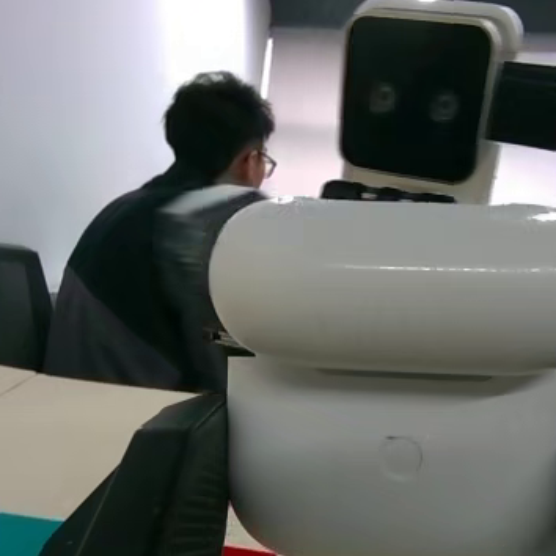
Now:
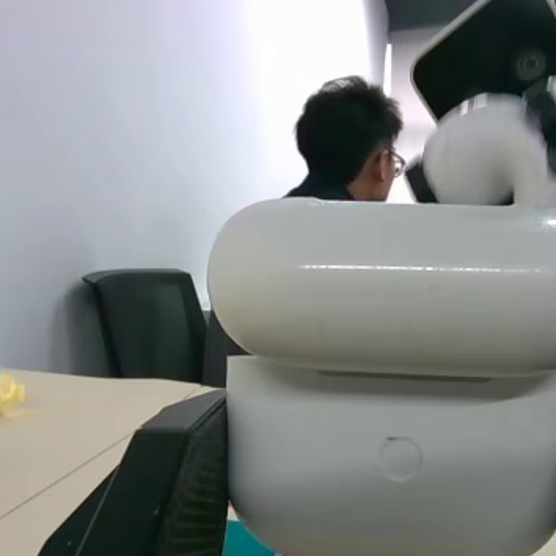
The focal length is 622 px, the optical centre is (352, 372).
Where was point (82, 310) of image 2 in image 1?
out of view
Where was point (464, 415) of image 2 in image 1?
moved
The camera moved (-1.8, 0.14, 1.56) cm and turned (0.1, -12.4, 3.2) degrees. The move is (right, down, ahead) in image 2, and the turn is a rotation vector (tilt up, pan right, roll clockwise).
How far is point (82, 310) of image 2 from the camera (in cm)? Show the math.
Match in image 1: out of view, so can't triangulate
Depth by eye ≈ 102.4 cm
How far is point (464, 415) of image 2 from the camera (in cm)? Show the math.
Match in image 1: it moved, so can't triangulate
Depth by eye ≈ 8.5 cm
